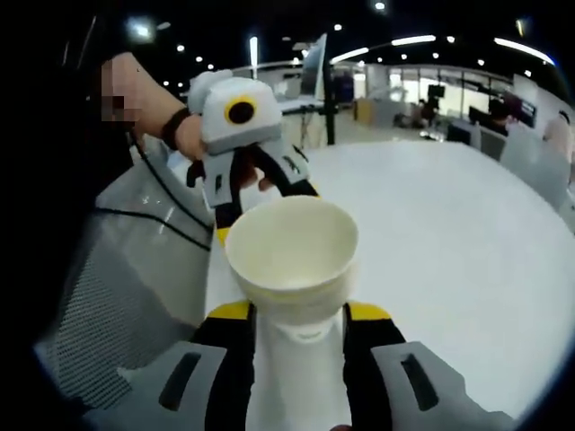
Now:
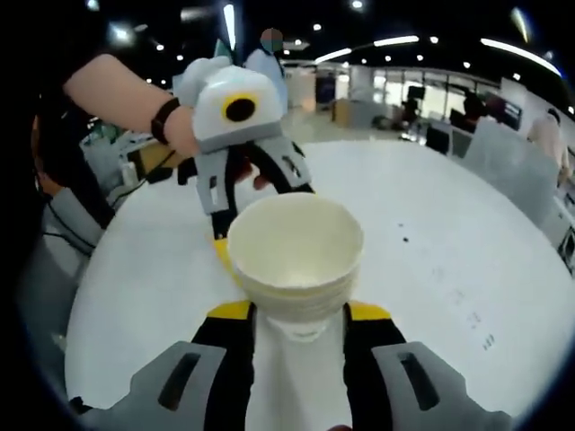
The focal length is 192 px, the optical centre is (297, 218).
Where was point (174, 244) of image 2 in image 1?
[369, 220]
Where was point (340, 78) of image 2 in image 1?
[356, 77]
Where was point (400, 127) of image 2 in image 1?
[420, 125]
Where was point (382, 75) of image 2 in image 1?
[397, 73]
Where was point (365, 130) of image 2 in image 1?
[387, 129]
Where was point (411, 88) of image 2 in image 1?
[430, 87]
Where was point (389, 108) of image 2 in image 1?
[408, 106]
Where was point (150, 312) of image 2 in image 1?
[402, 281]
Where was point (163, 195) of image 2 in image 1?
hidden
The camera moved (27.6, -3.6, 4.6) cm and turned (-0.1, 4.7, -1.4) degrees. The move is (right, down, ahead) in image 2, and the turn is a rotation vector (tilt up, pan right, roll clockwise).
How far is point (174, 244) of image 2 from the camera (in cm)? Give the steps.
In image 1: (369, 220)
Lens distortion: too large to triangulate
Depth by eye ≈ 24.6 cm
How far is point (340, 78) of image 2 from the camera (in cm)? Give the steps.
In image 1: (356, 77)
Lens distortion: too large to triangulate
Depth by eye ≈ 412.2 cm
